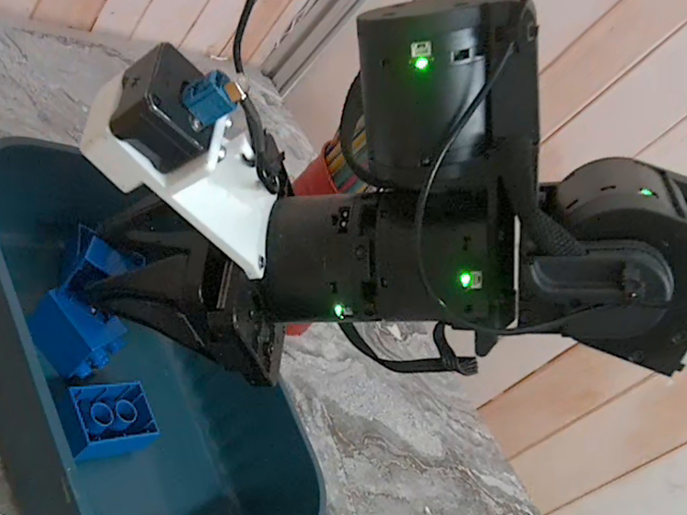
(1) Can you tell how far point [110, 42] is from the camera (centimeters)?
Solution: around 66cm
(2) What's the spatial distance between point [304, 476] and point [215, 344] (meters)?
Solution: around 0.11m
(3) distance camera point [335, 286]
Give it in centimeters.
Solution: around 33cm
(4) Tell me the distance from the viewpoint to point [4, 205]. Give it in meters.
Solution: around 0.40m
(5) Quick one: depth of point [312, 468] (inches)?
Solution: around 16in
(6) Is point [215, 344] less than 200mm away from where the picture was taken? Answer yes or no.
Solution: no
